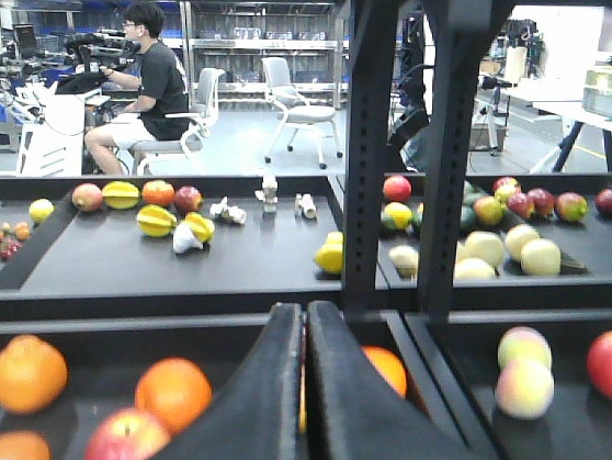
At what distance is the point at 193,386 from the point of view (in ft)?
2.35

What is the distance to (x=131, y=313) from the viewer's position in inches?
37.81

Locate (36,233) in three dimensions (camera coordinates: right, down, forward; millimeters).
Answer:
(-634, 7, 1285)

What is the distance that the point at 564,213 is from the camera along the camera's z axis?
60.68 inches

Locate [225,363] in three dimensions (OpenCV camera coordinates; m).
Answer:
(-0.130, 0.216, 0.888)

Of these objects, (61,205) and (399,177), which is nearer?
(61,205)

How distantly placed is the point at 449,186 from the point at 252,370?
0.77m

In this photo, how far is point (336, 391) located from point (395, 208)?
1354 mm

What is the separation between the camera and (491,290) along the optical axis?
1.01 metres

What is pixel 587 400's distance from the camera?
822 millimetres

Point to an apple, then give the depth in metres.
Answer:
(124, 445), 0.607 metres

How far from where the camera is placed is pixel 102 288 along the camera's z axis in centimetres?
112.4

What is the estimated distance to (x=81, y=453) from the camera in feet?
2.30

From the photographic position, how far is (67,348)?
0.85 metres

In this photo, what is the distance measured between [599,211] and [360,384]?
1.78 m

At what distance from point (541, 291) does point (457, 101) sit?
428mm

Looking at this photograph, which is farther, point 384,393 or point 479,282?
point 479,282

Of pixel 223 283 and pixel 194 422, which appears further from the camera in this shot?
pixel 223 283
